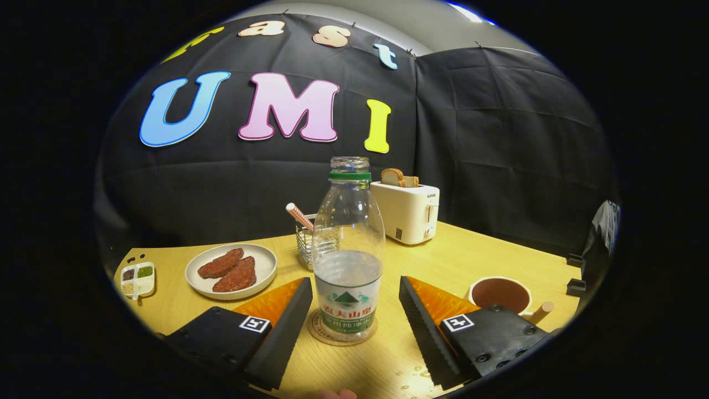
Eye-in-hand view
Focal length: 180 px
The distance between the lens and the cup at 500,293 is 13.0cm.
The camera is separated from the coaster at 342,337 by 15.1cm.
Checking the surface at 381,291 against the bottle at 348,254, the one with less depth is the bottle at 348,254.
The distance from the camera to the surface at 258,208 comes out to 48.1cm.
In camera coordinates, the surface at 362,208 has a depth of 13.2cm.
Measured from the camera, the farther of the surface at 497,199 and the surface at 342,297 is the surface at 497,199.
